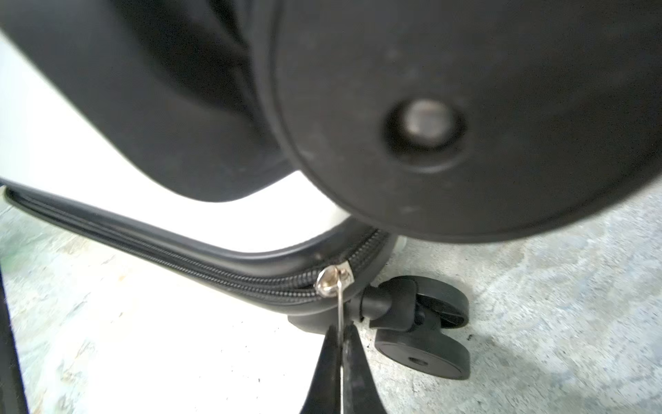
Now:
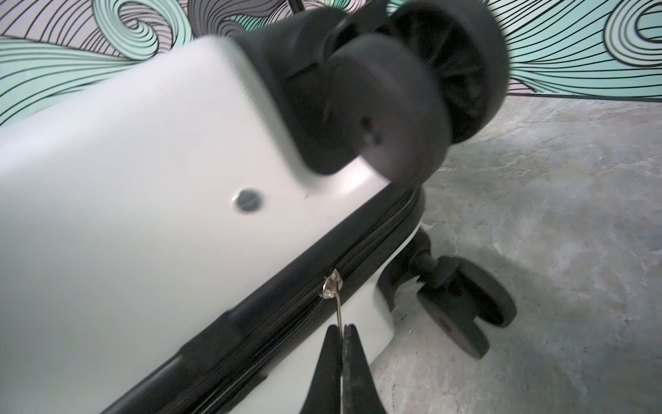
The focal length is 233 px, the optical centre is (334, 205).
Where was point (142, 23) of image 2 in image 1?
out of view
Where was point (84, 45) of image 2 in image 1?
out of view
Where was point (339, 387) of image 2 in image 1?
on the gripper
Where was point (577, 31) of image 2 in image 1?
out of view
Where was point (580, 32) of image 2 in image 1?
out of view
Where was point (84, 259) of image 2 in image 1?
out of view
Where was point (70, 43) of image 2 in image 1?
out of view
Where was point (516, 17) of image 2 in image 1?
out of view
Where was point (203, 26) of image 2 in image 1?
out of view
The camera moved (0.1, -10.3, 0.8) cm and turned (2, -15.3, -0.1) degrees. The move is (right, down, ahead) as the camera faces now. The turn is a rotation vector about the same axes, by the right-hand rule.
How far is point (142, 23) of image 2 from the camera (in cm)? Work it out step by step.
Same point in image 1: out of view, so can't triangulate
Estimated depth ≈ 51.0 cm
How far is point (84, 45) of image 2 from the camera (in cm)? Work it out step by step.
Same point in image 1: out of view, so can't triangulate
Estimated depth ≈ 46.8 cm
